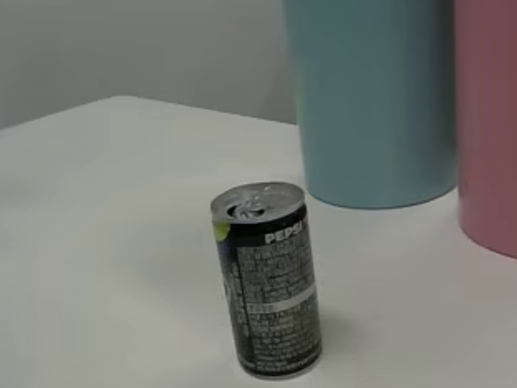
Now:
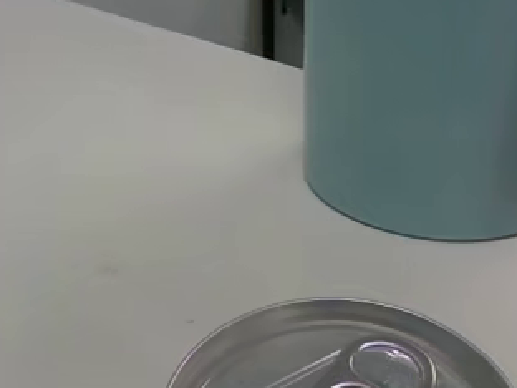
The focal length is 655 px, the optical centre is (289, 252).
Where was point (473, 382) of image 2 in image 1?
[294, 193]
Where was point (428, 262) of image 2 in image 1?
[364, 220]
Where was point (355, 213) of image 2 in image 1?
[328, 200]
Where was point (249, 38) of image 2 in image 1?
[302, 116]
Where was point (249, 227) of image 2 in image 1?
hidden
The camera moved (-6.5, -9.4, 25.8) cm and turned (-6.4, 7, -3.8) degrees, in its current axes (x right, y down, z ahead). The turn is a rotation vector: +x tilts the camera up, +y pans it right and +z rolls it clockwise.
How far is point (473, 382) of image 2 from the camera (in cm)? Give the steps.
Same point in image 1: (294, 193)
Lens distortion: small
Without the rotation = (294, 193) rotated by (6.4, -7, 3.8) degrees = (220, 115)
Disparity in y = 115 - 382 = -267 px
Pixels from centre = 115 - 252 = -137 px
Depth = (focal length × move down - pixels from centre × move ahead) / disparity = (655 × (-9.4) - (-137) × 25.8) / (-267) = (-6157 - (-3534.6)) / (-267) = -2622.4 / (-267) = 9.8 cm
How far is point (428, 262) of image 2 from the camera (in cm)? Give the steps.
Same point in image 1: (364, 220)
Lens distortion: small
Without the rotation = (364, 220) rotated by (6.4, -7, 3.8) degrees = (288, 149)
Disparity in x = 288 - 428 = -140 px
Pixels from centre = 288 - 289 = -1 px
Depth = (focal length × move right - pixels from centre × move ahead) / disparity = (655 × (-6.5) - (-1) × 25.8) / (-140) = (-4257.5 - (-25.8)) / (-140) = -4231.7 / (-140) = 30.2 cm
